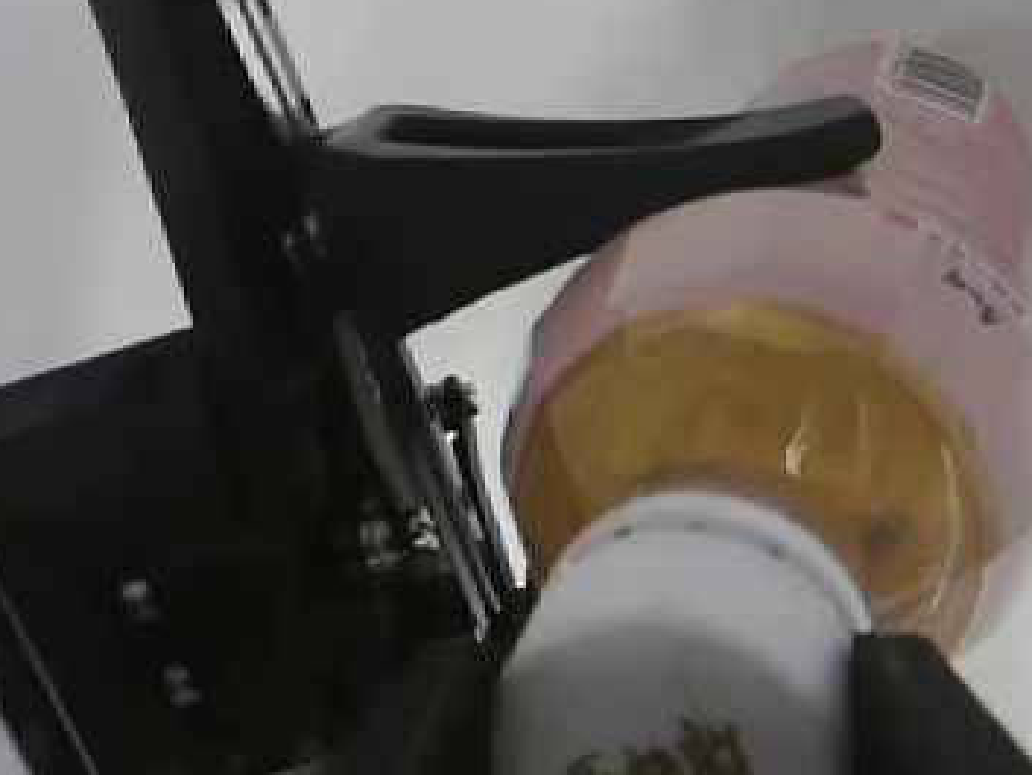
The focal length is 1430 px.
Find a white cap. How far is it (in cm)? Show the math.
Location: (673, 679)
Edges: (502, 685), (847, 729)
Apparent size = sqrt((847 - 502)^2 + (729 - 685)^2) = 348 px
Physical size: about 2.4 cm
Depth = focal length * physical size / apparent size = 1430 * 2.4 / 348 = 9.9 cm
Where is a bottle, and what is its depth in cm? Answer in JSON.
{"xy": [784, 440], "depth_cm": 13.0}
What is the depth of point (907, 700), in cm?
10.3
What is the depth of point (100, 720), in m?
0.161
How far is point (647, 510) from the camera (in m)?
0.107
